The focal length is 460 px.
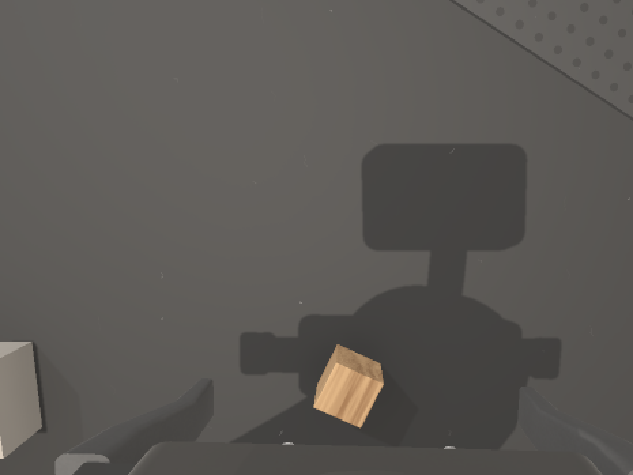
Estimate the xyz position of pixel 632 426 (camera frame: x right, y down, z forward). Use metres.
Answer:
(0.156, 0.094, 0.212)

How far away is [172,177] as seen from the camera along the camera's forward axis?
0.212m

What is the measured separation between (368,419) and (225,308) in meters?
0.088

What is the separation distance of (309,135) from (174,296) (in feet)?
0.316

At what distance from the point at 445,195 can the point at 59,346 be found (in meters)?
0.193

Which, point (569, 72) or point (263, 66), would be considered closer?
point (263, 66)

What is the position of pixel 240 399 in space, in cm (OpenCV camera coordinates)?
(-3.6, 7.8, 22.4)

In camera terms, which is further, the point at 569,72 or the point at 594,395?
the point at 569,72

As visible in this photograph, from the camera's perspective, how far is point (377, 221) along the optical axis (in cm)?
20.8

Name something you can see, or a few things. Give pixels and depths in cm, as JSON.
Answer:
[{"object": "block", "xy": [349, 387], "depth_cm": 19.6}]

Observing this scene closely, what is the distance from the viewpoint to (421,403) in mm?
218

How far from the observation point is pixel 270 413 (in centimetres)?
22.4

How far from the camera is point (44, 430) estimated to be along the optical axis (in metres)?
0.233

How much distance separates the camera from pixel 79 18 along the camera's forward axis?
0.676ft

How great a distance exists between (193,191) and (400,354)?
12.2cm

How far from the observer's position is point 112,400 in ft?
0.750

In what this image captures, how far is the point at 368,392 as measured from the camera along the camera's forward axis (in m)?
0.195
